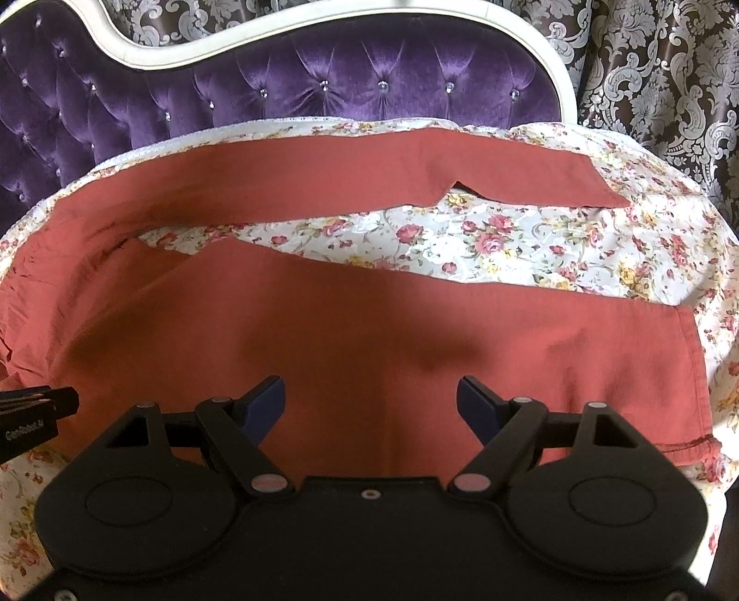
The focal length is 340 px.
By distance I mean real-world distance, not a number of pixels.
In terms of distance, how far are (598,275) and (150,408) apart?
329 millimetres

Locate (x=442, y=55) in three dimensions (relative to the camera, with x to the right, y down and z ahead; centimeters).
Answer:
(10.0, -35.5, 39.5)

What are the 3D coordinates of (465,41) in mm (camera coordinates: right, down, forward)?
(135, -377, 380)

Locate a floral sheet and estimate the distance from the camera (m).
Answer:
[531,241], 0.290 m

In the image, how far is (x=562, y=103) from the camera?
0.447 metres

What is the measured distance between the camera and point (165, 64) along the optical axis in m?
0.421

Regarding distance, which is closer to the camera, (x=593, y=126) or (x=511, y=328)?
(x=511, y=328)

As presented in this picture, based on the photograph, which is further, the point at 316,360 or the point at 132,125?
the point at 132,125

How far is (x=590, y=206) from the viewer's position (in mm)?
319

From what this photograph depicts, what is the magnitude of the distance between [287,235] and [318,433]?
0.185 metres

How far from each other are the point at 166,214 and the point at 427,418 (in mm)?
321

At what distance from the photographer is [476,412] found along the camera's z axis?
11.0 centimetres

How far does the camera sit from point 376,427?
199mm

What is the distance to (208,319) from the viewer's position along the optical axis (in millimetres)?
244

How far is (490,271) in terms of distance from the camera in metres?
0.272

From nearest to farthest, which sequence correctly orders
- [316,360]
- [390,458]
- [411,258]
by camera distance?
[390,458], [316,360], [411,258]

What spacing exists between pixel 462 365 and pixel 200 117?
1.877ft

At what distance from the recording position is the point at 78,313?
0.821 feet
